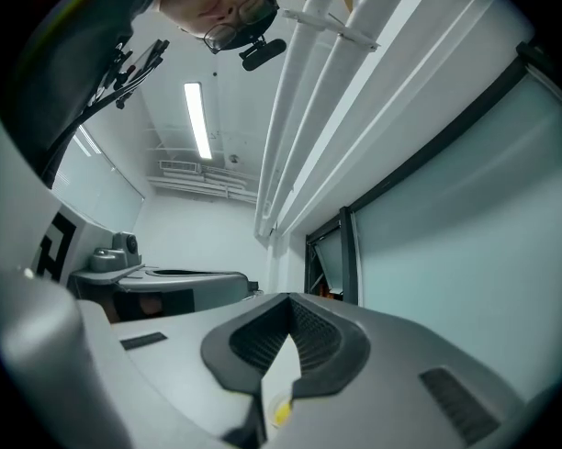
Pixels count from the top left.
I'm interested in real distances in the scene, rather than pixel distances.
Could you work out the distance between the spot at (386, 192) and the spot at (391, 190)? About 4.7 centimeters
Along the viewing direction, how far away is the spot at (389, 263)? About 71.7 centimeters
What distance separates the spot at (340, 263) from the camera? About 141.9 centimeters
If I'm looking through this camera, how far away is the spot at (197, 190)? About 257.5 centimeters
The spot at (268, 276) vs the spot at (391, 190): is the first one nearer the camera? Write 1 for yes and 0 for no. 0
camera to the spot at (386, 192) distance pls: About 81.8 centimeters
